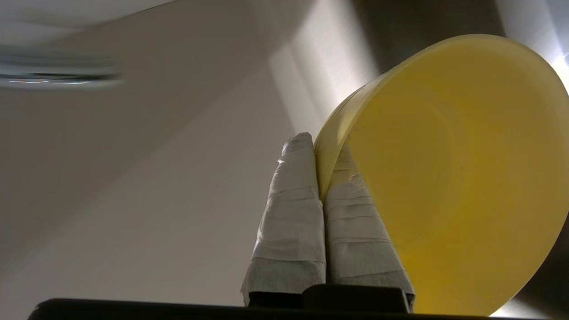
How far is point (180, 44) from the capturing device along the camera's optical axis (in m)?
0.475

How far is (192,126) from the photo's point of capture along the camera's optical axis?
494mm

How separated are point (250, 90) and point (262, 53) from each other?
0.064m

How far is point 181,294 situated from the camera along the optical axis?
484mm

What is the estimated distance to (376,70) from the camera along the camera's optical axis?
1.109 ft

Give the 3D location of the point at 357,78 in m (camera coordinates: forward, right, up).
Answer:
(0.350, 0.088, 0.098)

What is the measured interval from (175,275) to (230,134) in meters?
0.254

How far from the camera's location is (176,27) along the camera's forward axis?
1.554 ft

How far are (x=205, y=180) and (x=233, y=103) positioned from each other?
0.139 meters

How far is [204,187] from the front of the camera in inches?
19.38

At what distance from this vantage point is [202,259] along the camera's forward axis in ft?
1.606

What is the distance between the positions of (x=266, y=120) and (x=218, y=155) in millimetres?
100

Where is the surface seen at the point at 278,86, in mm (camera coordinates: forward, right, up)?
(493, -11, 125)

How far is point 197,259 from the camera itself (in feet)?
1.603

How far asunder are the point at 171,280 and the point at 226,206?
0.152 meters

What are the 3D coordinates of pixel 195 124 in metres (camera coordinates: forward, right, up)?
(0.493, -0.150, 0.060)

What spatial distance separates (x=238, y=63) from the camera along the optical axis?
0.488 m

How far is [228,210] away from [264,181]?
7.8 cm
